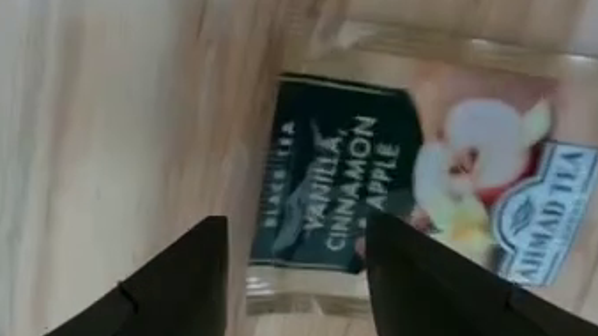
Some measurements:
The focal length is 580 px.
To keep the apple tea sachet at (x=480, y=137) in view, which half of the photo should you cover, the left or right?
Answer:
Left
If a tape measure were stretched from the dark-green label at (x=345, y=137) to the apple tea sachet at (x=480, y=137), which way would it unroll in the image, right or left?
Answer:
Right
